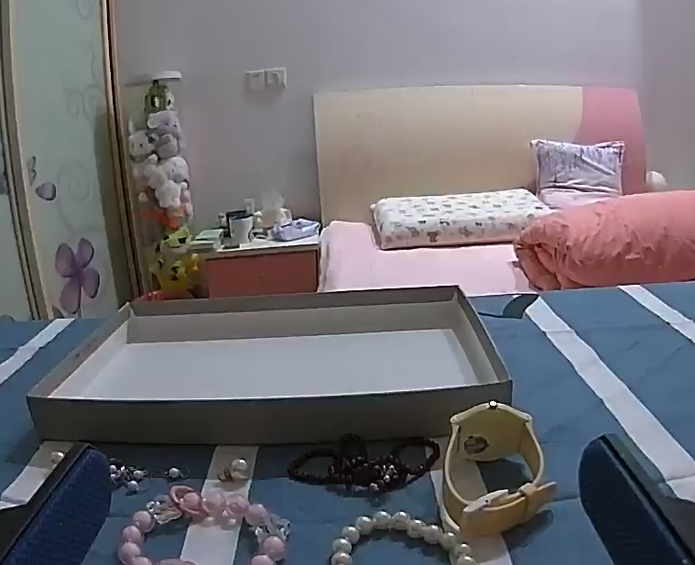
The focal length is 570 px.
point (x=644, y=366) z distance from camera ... 0.397 meters
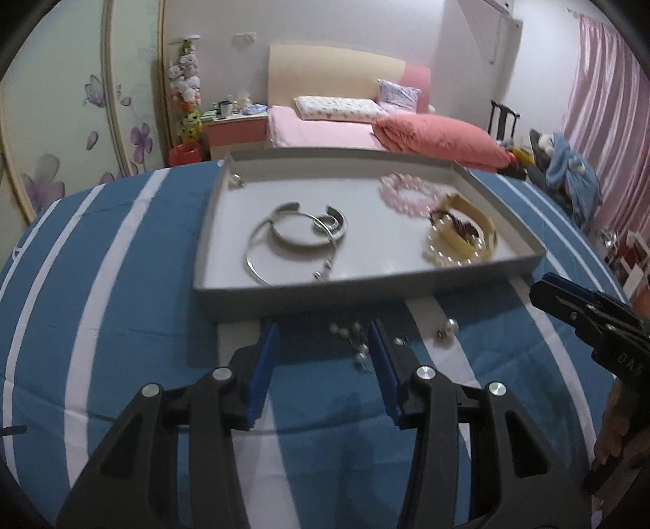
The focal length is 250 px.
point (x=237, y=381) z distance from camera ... 0.073 meters
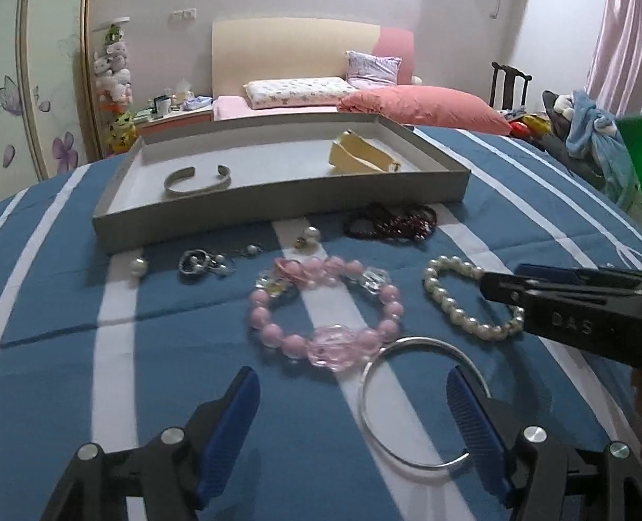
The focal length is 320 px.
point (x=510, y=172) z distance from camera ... 0.387 meters
